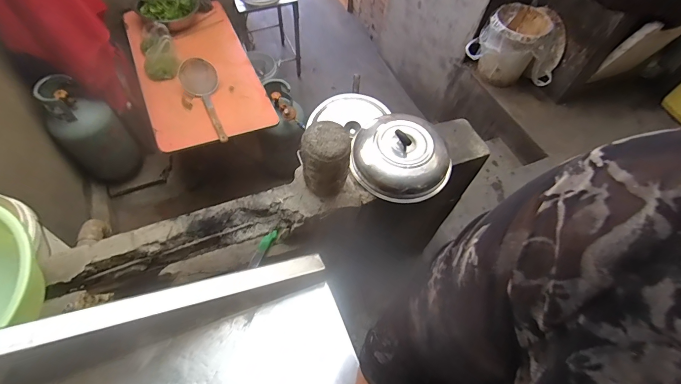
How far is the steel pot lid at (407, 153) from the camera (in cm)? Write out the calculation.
Opposite edges: (350, 159), (451, 159)
Physical size: about 25.3 cm
Size in the image = 451 - 350 = 101 px
Focal length: about 350 px
Distance = focal length * physical size / size in the image = 350 * 25.3 / 101 = 87.7 cm
